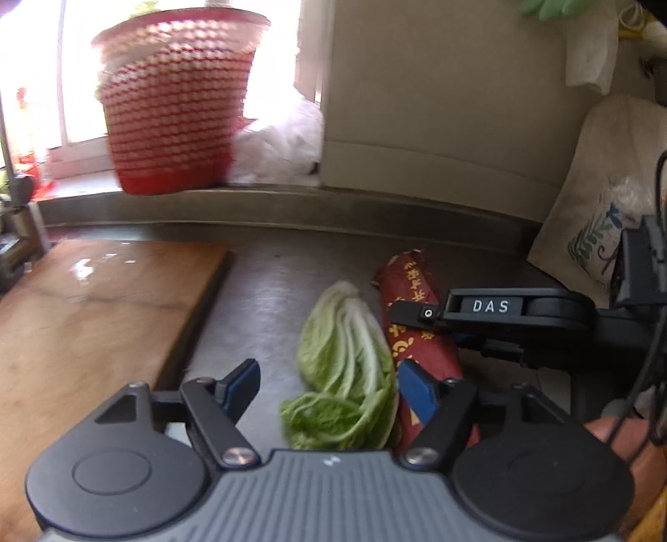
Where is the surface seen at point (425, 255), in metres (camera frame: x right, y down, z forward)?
(0.108, -0.037, 0.342)

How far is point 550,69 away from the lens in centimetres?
22.4

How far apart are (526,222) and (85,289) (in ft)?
1.71

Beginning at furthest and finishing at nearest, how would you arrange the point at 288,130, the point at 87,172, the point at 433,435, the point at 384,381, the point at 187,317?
the point at 87,172 → the point at 288,130 → the point at 187,317 → the point at 384,381 → the point at 433,435

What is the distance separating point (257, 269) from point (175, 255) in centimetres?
8.6

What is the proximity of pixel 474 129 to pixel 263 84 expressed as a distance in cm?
28.4

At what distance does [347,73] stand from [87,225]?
405mm

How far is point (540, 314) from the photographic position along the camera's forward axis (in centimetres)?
11.7

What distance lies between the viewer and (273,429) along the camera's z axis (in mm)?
166

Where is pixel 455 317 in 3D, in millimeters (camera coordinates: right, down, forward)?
(66, 15, 157)

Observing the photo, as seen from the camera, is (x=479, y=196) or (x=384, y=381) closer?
(x=384, y=381)

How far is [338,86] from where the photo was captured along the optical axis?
0.28 metres

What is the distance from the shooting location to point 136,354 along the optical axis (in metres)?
0.18

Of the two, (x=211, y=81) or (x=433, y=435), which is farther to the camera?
(x=211, y=81)

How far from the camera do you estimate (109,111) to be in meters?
0.23

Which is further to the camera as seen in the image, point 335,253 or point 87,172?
point 87,172

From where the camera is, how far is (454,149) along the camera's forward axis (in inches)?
12.42

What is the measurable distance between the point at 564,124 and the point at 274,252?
393 millimetres

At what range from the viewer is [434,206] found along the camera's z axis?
0.35 m

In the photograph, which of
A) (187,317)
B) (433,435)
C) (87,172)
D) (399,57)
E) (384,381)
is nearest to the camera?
(433,435)

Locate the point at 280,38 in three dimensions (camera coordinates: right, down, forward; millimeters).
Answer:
(-72, -349, 323)

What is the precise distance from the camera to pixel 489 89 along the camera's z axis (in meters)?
0.26

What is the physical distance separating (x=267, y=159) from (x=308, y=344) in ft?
0.77
